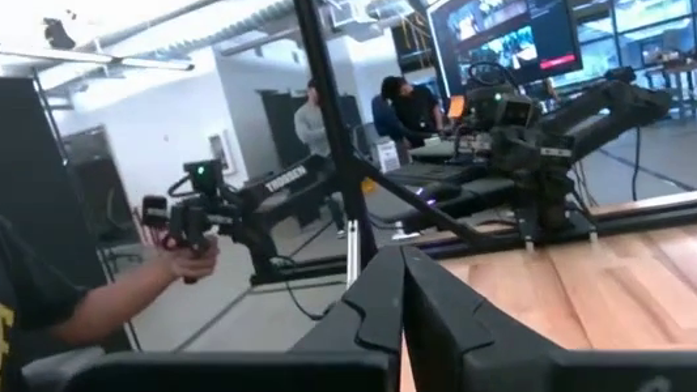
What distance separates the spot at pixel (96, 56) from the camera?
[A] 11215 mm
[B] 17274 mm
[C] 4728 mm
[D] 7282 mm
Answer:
[C] 4728 mm
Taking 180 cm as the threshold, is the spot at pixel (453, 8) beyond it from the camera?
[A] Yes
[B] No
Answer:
[B] No
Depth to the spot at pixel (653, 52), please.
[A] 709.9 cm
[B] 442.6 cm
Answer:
[B] 442.6 cm
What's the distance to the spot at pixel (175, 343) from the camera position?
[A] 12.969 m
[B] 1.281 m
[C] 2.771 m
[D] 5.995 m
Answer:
[C] 2.771 m
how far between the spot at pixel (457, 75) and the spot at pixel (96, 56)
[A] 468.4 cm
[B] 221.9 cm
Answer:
[A] 468.4 cm
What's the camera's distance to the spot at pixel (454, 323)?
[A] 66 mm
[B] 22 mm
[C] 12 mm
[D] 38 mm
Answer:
[A] 66 mm
